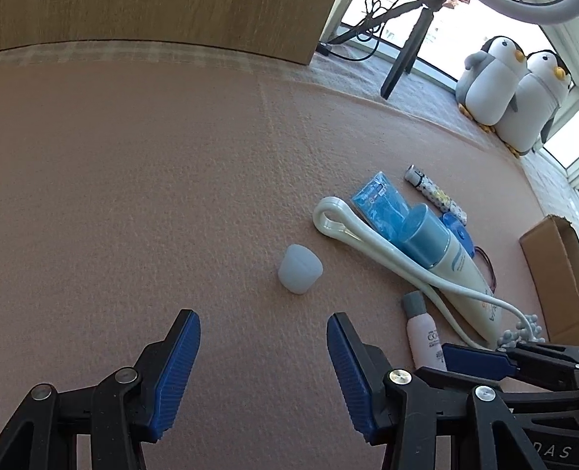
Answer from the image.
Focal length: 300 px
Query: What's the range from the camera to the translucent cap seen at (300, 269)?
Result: It's about 15.5 cm away.
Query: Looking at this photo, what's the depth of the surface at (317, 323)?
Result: 16.9 cm or so.
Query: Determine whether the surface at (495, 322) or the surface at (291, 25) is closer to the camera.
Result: The surface at (495, 322) sits closer.
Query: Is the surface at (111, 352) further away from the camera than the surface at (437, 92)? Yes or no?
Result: no
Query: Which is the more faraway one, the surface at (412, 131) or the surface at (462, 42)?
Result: The surface at (462, 42) is the more distant one.
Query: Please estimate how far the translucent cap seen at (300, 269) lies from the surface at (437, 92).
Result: The distance is about 54.8 cm.
